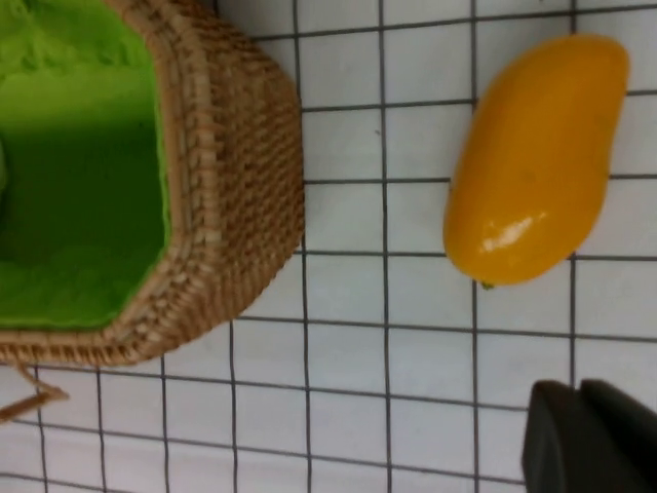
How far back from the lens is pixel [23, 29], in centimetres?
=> 33.4
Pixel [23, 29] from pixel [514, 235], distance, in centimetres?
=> 27.5
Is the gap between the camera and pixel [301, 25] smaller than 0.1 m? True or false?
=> False.
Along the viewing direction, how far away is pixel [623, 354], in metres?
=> 0.311
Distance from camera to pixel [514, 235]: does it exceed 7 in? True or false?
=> True.
